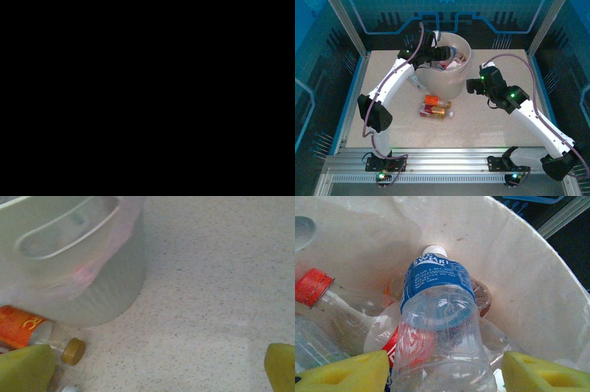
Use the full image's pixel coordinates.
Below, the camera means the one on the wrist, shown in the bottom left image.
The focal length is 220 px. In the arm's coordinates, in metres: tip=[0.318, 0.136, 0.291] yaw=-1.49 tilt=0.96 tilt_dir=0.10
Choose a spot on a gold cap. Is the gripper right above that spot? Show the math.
Gold cap: at (73, 350)
Where the gripper would land: (163, 381)
Gap right in the image ≈ -0.134 m
Gap up in the image ≈ 0.040 m
Image right, in the arm's axes = (cos(yaw), sin(yaw)) = (cos(-1.49), sin(-1.49)) = (0.081, -0.997)
Image up, in the arm's axes = (-sin(yaw), cos(yaw)) = (0.997, 0.081)
Move = gap right × image right + gap up × image up = -0.134 × (0.081, -0.997) + 0.040 × (0.997, 0.081) = (0.029, 0.137) m
New position = tip + move = (0.318, 0.136) + (0.029, 0.137) = (0.347, 0.273) m
Distance to move = √(0.029² + 0.137²) = 0.140 m
Lined up (within 0.02 m)? 0.140 ≥ 0.02, so no
